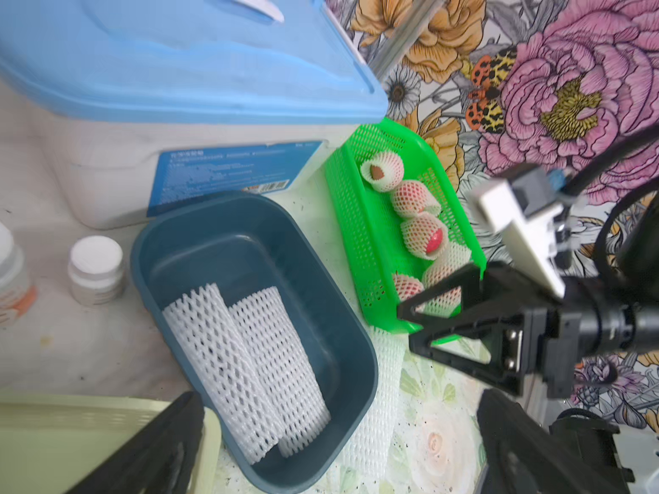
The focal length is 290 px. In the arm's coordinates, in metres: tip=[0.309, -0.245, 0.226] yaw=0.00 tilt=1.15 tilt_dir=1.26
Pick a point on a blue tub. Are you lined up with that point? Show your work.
Blue tub: at (232, 241)
Spot straight below the gripper: (224, 428)
Offset right in the picture ≈ -0.011 m (measured in the arm's xy plane; from this camera angle, the point appears right of the landing spot)
Offset up in the picture ≈ 0.184 m
Picture right, in the arm's axes = (cos(yaw), sin(yaw)) = (cos(0.00), sin(0.00)) = (1.000, 0.000)
Picture up, in the arm's axes = (-sin(yaw), cos(yaw)) = (0.000, 1.000)
Move = offset right · picture right + offset up · picture up = -0.011 · (1.000, 0.000) + 0.184 · (0.000, 1.000) = (-0.011, 0.184) m
Goal = tip + move = (0.309, -0.245) + (-0.011, 0.184) = (0.298, -0.061) m
Distance to move = √((-0.011)² + 0.184²) = 0.184 m
Lined up (within 0.02 m)? 0.184 ≥ 0.02, so no
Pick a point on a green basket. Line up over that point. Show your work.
Green basket: at (380, 257)
Spot straight below the gripper: (224, 428)
Offset right in the picture ≈ 0.151 m
Offset up in the picture ≈ 0.178 m
Picture right, in the arm's axes = (cos(yaw), sin(yaw)) = (cos(0.00), sin(0.00)) = (1.000, 0.000)
Picture up, in the arm's axes = (-sin(yaw), cos(yaw)) = (0.000, 1.000)
Move = offset right · picture right + offset up · picture up = 0.151 · (1.000, 0.000) + 0.178 · (0.000, 1.000) = (0.151, 0.178) m
Goal = tip + move = (0.309, -0.245) + (0.151, 0.178) = (0.460, -0.067) m
Distance to move = √(0.151² + 0.178²) = 0.233 m
Already lined up (within 0.02 m)? 0.233 ≥ 0.02, so no
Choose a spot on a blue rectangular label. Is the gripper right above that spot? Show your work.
Blue rectangular label: at (261, 168)
Spot straight below the gripper: (224, 428)
Offset right in the picture ≈ -0.011 m (measured in the arm's xy plane; from this camera angle, the point appears right of the landing spot)
Offset up in the picture ≈ 0.236 m
Picture right, in the arm's axes = (cos(yaw), sin(yaw)) = (cos(0.00), sin(0.00)) = (1.000, 0.000)
Picture up, in the arm's axes = (-sin(yaw), cos(yaw)) = (0.000, 1.000)
Move = offset right · picture right + offset up · picture up = -0.011 · (1.000, 0.000) + 0.236 · (0.000, 1.000) = (-0.011, 0.236) m
Goal = tip + move = (0.309, -0.245) + (-0.011, 0.236) = (0.298, -0.009) m
Distance to move = √((-0.011)² + 0.236²) = 0.236 m
Lined up (within 0.02 m)? 0.236 ≥ 0.02, so no
